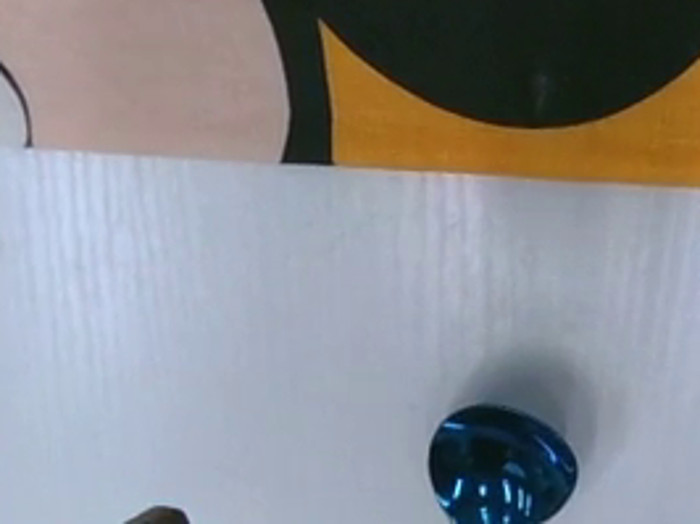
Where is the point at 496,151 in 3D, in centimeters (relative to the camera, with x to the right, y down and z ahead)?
(3.6, -2.7, 25.4)

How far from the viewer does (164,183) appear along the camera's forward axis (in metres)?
0.284

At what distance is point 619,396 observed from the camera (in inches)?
10.41

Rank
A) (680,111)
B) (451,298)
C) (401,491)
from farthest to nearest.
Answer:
(401,491) > (451,298) > (680,111)

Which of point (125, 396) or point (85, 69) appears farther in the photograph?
point (125, 396)

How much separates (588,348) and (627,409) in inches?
0.79

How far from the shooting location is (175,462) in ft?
1.016

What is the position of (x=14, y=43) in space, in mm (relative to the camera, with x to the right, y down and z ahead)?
(-85, -55, 282)

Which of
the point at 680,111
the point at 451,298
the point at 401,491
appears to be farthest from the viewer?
the point at 401,491

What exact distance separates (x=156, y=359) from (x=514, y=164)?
0.118 m

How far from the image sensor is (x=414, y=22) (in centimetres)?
25.2

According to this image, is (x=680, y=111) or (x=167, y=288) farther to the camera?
(x=167, y=288)

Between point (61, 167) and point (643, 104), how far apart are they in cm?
15.4

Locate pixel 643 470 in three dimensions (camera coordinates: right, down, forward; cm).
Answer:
(7.9, 5.6, 26.8)

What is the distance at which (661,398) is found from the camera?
0.261 m

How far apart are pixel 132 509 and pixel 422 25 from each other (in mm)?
170

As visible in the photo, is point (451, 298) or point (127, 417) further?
point (127, 417)

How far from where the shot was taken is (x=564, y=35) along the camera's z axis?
9.52 inches

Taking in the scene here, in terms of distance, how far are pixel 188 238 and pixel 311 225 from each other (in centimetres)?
3.5

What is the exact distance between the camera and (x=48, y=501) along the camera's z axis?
32.8cm

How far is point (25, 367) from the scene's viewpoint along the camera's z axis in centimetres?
31.4

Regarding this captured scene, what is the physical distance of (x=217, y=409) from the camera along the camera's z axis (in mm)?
300

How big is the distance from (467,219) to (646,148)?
1.88 inches
